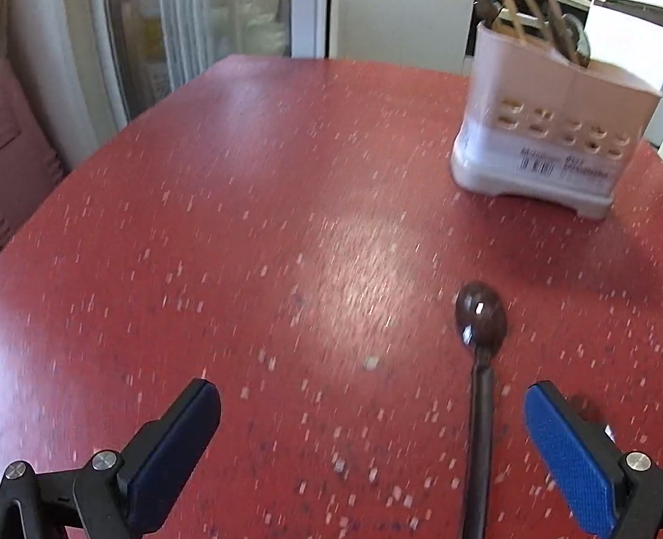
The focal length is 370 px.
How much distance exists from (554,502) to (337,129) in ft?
1.18

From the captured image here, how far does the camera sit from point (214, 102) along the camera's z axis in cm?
42.4

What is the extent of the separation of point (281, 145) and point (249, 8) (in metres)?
0.59

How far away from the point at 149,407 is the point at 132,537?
0.14 meters

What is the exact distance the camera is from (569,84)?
0.19 m

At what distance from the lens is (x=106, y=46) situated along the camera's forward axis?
0.74 metres

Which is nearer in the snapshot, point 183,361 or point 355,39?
point 183,361

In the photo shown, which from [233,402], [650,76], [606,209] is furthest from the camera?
[650,76]

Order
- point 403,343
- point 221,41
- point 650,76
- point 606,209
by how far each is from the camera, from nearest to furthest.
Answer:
1. point 403,343
2. point 606,209
3. point 650,76
4. point 221,41

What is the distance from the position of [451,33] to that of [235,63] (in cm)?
154.5

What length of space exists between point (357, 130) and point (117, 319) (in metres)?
0.28

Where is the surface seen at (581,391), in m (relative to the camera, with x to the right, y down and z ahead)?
(0.138, 0.068, 0.162)

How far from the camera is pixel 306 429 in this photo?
16.0 cm

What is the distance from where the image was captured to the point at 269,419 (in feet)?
0.54

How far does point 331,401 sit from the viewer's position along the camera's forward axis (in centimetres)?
17.0

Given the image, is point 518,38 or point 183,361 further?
point 518,38

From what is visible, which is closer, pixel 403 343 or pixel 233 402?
pixel 233 402

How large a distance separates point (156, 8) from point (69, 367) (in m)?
0.86

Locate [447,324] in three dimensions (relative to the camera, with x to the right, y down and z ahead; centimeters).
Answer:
(6.5, 3.1, 19.7)

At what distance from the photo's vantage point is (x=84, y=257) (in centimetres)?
24.2

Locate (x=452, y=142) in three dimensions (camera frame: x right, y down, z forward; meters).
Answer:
(0.121, -0.131, 0.344)

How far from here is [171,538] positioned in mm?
121

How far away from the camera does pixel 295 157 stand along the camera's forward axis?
1.045 ft
